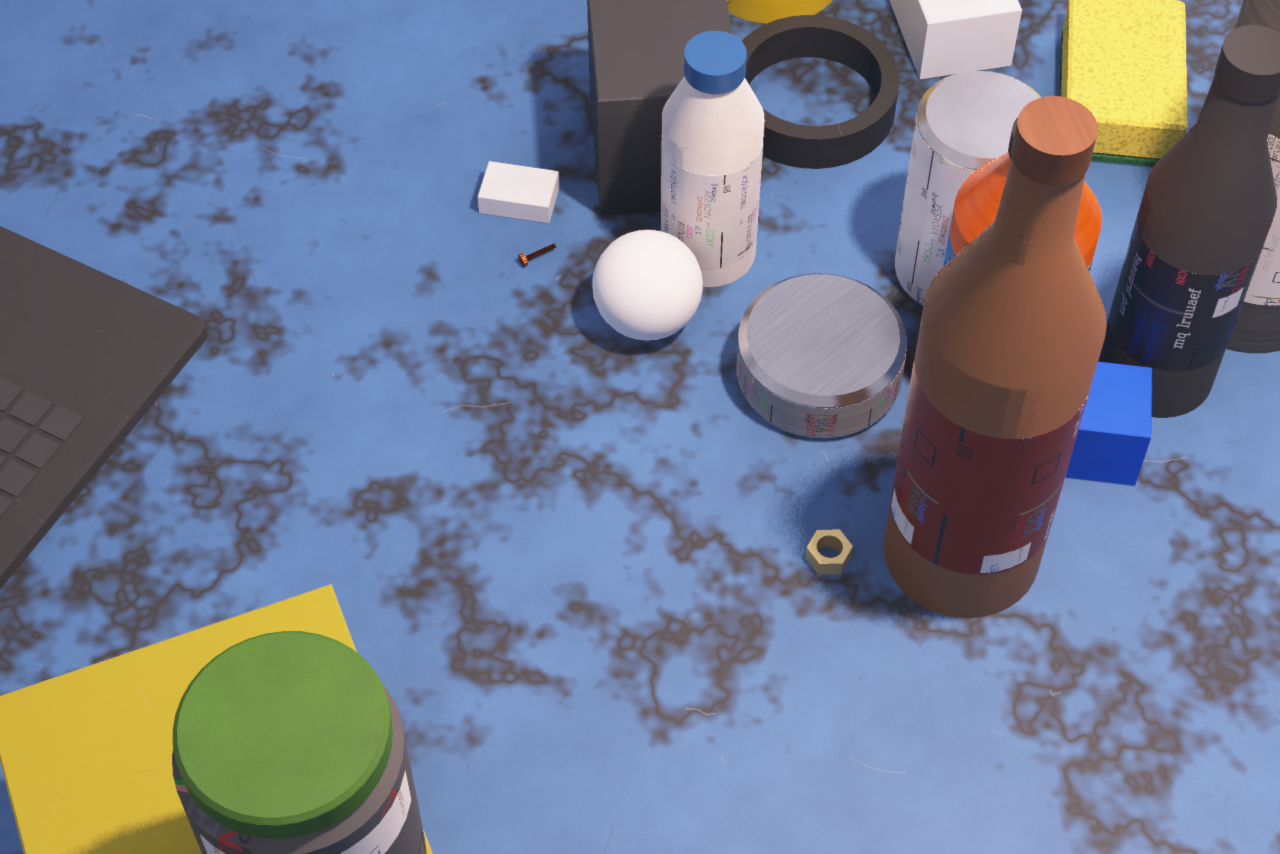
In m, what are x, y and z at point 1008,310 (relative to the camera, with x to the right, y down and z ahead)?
(0.147, -0.047, 0.868)

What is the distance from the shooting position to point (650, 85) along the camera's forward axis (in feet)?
3.65

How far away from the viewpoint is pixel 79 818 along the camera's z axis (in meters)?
0.88

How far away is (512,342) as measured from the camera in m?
1.13

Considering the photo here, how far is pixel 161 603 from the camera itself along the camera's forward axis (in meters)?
1.04

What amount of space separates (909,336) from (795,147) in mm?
131

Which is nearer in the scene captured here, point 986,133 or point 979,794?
point 979,794

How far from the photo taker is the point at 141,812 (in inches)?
34.63

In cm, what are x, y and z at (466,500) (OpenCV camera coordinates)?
(-8.6, 3.6, 107.6)

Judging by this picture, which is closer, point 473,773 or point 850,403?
point 473,773

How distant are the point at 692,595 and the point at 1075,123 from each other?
332mm

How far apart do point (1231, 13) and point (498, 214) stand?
0.45 metres

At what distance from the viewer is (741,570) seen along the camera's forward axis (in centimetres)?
105.2

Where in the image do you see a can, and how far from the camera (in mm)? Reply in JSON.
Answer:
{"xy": [821, 355], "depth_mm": 1083}

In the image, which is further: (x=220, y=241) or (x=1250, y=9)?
(x=220, y=241)

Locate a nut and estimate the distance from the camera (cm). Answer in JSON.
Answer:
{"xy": [829, 541], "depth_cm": 105.6}

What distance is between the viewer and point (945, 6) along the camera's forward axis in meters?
1.21

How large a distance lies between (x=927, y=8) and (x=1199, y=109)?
0.17m

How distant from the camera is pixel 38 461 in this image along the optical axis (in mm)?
1074
